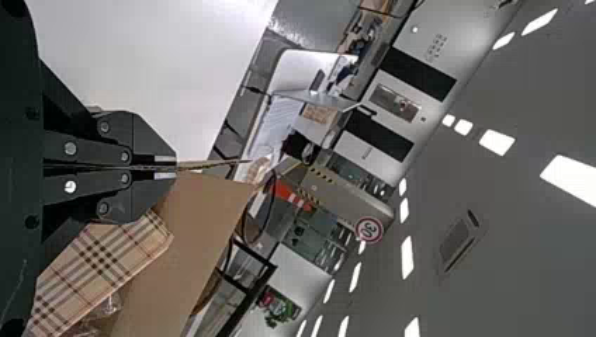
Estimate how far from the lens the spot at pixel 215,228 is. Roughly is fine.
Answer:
33 centimeters
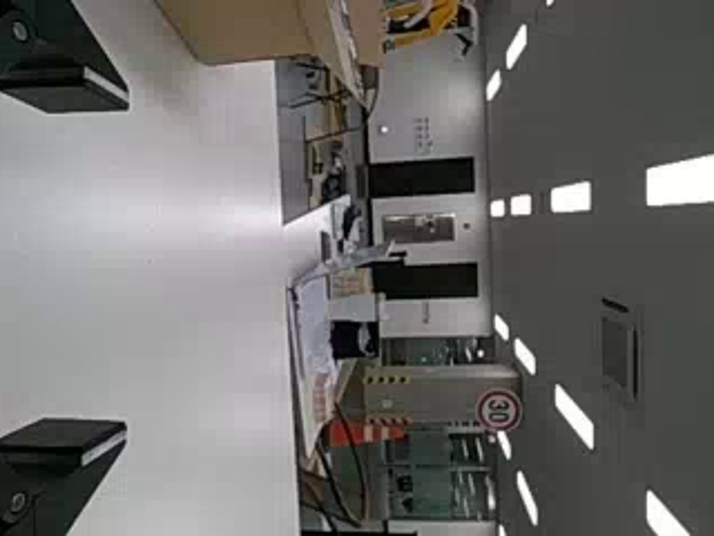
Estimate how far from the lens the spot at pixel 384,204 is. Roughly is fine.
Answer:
835 centimeters
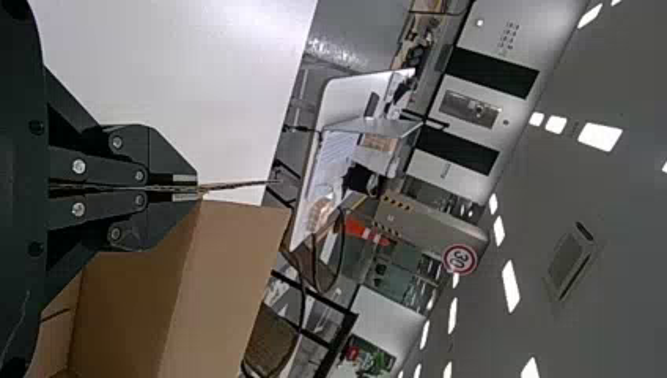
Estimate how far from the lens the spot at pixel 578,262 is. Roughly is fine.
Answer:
334 centimeters
